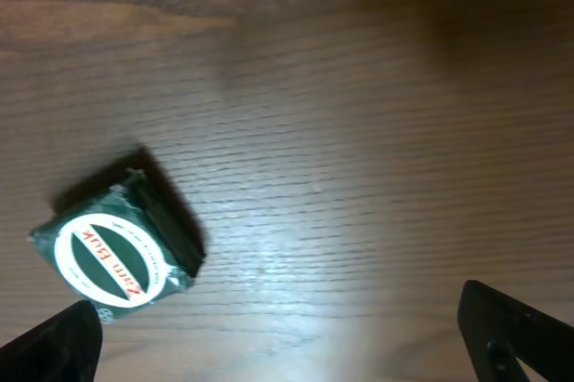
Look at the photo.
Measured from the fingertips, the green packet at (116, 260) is 10.9 cm away.
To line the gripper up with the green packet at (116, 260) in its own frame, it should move 7.6 cm to the left and 3.1 cm down.
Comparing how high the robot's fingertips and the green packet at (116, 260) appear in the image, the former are lower.
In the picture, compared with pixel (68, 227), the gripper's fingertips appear lower.
